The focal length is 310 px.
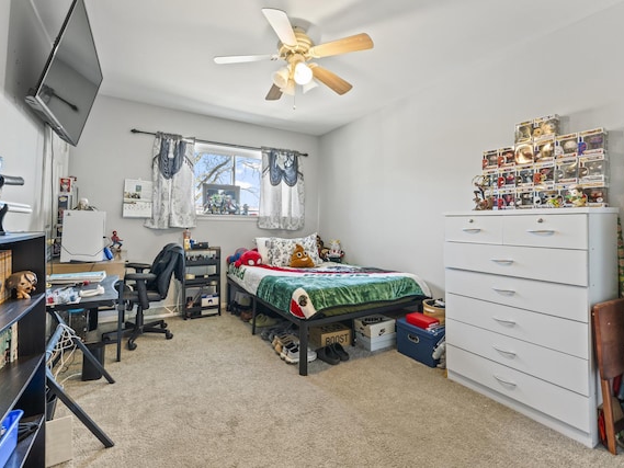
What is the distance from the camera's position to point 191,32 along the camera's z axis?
7.64 feet

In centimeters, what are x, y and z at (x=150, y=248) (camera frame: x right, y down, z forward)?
(-197, 17, 378)

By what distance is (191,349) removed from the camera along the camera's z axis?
283cm

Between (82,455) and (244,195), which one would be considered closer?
(82,455)

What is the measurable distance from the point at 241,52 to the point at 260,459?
2.85 metres

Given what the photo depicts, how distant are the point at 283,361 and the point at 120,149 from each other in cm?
303

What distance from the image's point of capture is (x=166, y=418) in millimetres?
1827

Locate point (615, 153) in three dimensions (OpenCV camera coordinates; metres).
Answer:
(1.96, -0.52, 2.07)

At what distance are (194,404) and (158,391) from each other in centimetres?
34

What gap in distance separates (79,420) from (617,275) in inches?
125

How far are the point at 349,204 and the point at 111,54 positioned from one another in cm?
306

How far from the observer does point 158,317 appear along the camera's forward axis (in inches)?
147

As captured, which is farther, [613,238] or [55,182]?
[55,182]

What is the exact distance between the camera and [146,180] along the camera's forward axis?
12.3 feet

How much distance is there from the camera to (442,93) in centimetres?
313

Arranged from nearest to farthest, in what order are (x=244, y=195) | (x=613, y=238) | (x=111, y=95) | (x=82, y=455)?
(x=82, y=455) → (x=613, y=238) → (x=111, y=95) → (x=244, y=195)

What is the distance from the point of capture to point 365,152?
4.10 meters

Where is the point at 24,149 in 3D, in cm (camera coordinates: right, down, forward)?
(-188, -55, 200)

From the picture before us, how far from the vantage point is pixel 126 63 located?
109 inches

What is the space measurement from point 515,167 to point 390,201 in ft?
4.77

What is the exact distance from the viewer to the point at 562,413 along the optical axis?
5.76ft

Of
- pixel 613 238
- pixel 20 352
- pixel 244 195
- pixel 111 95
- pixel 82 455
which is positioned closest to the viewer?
pixel 20 352

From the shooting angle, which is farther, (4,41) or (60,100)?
(60,100)
